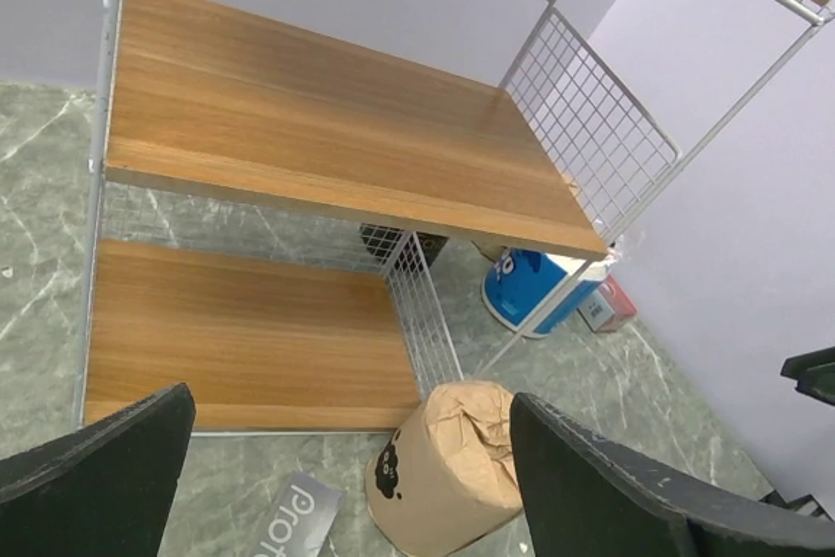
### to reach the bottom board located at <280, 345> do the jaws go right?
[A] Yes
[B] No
[B] No

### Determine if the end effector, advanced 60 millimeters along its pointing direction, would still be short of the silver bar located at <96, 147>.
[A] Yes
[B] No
[A] Yes

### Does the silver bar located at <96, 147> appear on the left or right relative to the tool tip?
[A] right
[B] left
[B] left

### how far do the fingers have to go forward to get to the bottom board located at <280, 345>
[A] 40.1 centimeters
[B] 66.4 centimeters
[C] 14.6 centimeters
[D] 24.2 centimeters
[D] 24.2 centimeters

